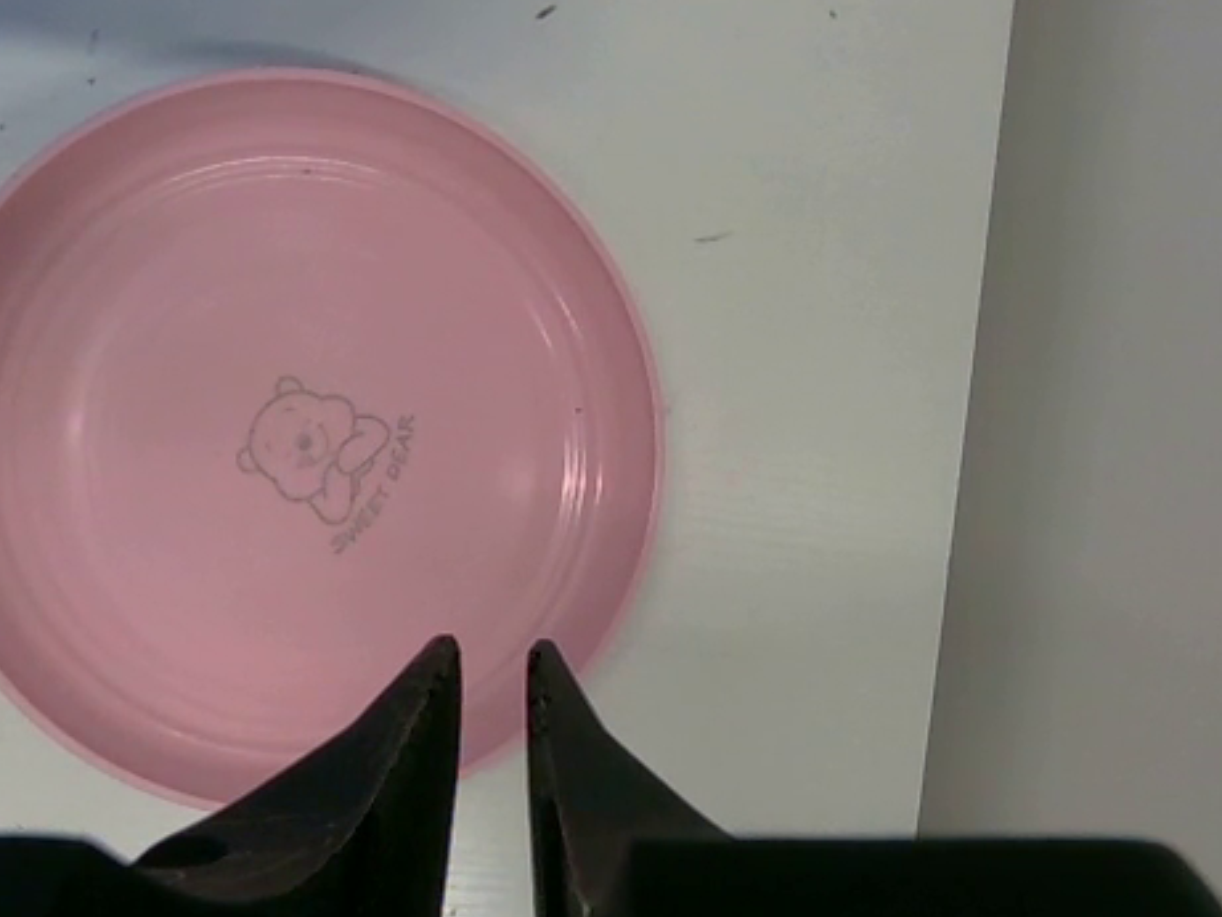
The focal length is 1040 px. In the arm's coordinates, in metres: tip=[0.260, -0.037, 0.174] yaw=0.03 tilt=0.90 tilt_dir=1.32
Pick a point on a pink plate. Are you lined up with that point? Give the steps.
Pink plate: at (287, 430)
Spot straight below the gripper: (338, 584)
Gap right in the image ≈ -0.014 m
Gap up in the image ≈ 0.044 m
Image right, in the arm's axes = (cos(yaw), sin(yaw)) = (cos(0.03), sin(0.03)) = (1.000, 0.030)
Image up, in the arm's axes = (-sin(yaw), cos(yaw)) = (-0.030, 1.000)
Move = gap right × image right + gap up × image up = -0.014 × (1.000, 0.030) + 0.044 × (-0.030, 1.000) = (-0.015, 0.044) m
Goal = tip + move = (0.260, -0.037) + (-0.015, 0.044) = (0.245, 0.007) m
Distance to move = √((-0.015)² + 0.044²) = 0.046 m
Lined up (within 0.02 m)? 0.046 ≥ 0.02, so no
